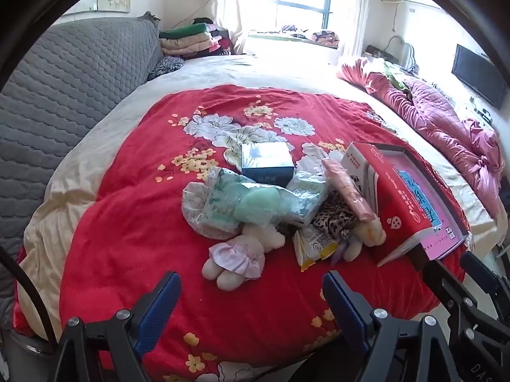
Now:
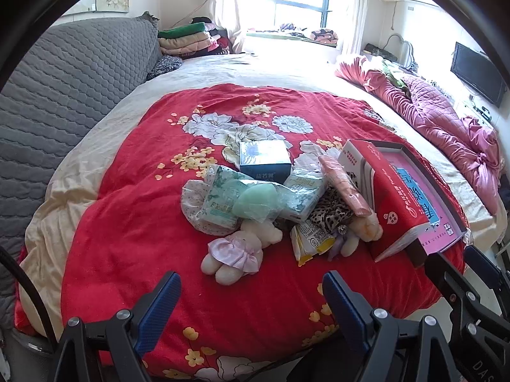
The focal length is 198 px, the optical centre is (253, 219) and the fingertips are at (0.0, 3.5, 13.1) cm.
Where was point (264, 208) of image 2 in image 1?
[267, 212]
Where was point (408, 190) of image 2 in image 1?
[411, 194]
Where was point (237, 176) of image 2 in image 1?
[239, 179]
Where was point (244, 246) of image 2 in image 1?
[246, 251]
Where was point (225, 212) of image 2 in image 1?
[226, 216]
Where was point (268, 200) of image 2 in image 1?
[271, 204]
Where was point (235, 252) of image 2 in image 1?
[237, 257]
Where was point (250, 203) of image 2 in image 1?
[252, 207]
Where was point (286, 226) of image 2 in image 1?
[289, 231]
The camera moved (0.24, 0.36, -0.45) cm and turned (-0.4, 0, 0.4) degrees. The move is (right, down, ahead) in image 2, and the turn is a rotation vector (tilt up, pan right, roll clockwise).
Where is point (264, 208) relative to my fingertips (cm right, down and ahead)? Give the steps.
Match in image 1: (267, 212)
Lens distortion: small
Without the rotation = (267, 212) rotated by (0.4, 0, -0.4) degrees = (267, 211)
Parallax in x = 267 − 264 = 3 px, too small to triangulate
Estimated depth ≈ 23.3 cm
Right of the camera = (x − centre x) × depth / focal length = (264 − 253) × 23.3 / 198 = 1.3 cm
Down from the camera = (y − centre y) × depth / focal length = (208 − 219) × 23.3 / 198 = -1.3 cm
Offset = (right, down, depth) − fingertips = (1.3, -1.3, 23.3) − (0.0, 3.5, 13.1) = (1.3, -4.8, 10.2) cm
Between the fingers? no
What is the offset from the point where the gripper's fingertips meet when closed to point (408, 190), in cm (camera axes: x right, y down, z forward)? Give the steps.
Match in image 1: (411, 194)
Lens distortion: too large to triangulate
Estimated depth ≈ 22.4 cm
Right of the camera ≈ 23.0 cm
Down from the camera ≈ -4.3 cm
Offset = (right, down, depth) − fingertips = (23.0, -4.3, 22.4) − (0.0, 3.5, 13.1) = (23.0, -7.8, 9.3) cm
Between the fingers? no
